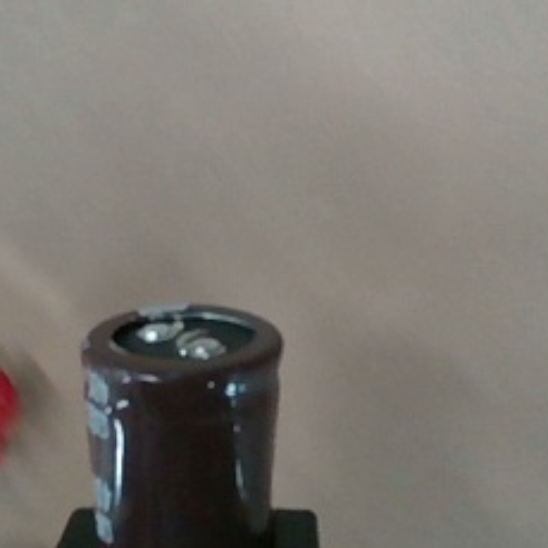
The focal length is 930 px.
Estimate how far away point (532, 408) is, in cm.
20.8
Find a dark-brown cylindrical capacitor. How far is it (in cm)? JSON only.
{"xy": [179, 377], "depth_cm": 12.7}
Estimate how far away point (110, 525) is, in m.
0.136
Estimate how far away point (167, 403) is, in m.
0.127
